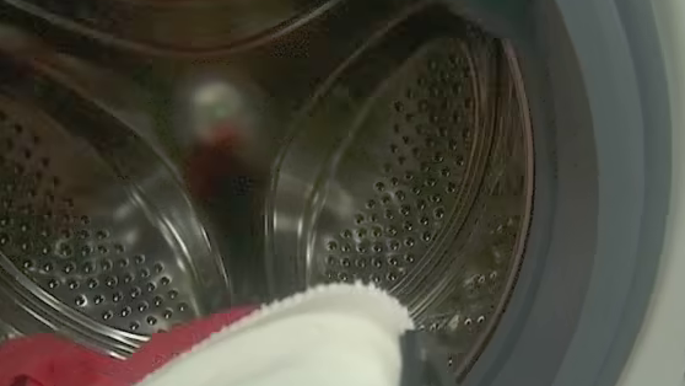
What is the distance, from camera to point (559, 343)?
0.201 metres

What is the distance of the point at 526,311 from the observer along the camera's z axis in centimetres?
22.8

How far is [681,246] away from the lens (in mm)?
192

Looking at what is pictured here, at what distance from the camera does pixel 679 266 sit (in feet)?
0.637

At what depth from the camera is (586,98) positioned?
0.175 metres

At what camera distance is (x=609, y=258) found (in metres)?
0.187

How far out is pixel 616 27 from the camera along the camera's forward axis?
0.547 ft

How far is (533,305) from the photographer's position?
22.1 centimetres
